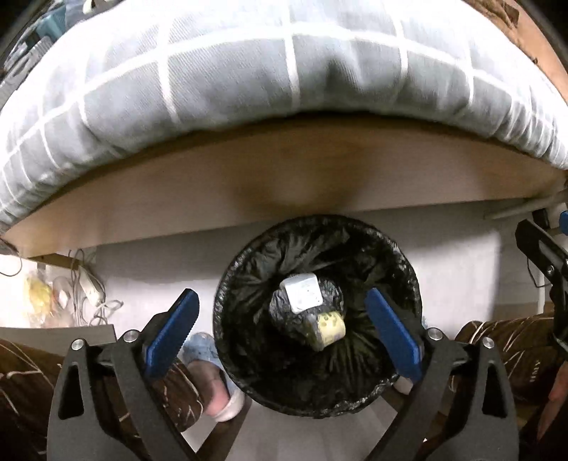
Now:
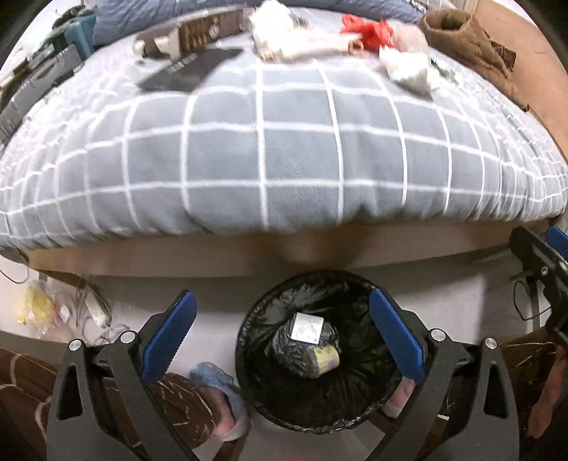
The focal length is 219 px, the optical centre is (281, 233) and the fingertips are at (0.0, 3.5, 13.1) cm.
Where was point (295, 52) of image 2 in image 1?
out of view
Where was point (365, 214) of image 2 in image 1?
[341, 83]
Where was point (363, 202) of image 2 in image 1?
[332, 59]
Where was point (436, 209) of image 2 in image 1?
[457, 97]
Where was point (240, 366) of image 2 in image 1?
[218, 337]
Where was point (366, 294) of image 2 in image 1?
[371, 244]
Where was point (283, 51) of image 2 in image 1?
out of view
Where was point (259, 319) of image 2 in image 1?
[239, 279]
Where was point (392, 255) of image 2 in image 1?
[397, 195]
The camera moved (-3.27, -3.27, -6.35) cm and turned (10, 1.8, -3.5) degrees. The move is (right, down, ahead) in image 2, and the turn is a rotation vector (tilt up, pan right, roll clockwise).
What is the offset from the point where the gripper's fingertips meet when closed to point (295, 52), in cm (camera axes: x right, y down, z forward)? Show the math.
In image 1: out of view, so can't triangulate
Estimated depth ~ 14.1 cm
Right of the camera ~ 1.2 cm
Down from the camera ~ -15.7 cm
From the fingertips = (right, down, depth) - fingertips = (1.2, -15.7, 14.1) - (0.0, 3.5, 13.1) = (1.2, -19.2, 1.0) cm
If I closed now, would that point be between the fingertips? no
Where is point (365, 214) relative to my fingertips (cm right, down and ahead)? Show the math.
In image 1: (341, 83)
Lens distortion: too large to triangulate
Estimated depth ~ 14.3 cm
Right of the camera ~ 5.8 cm
Down from the camera ~ -1.3 cm
From the fingertips = (right, down, depth) - fingertips = (5.8, -1.3, 14.3) - (0.0, 3.5, 13.1) = (5.8, -4.8, 1.2) cm
If I closed now, would that point be between the fingertips? no
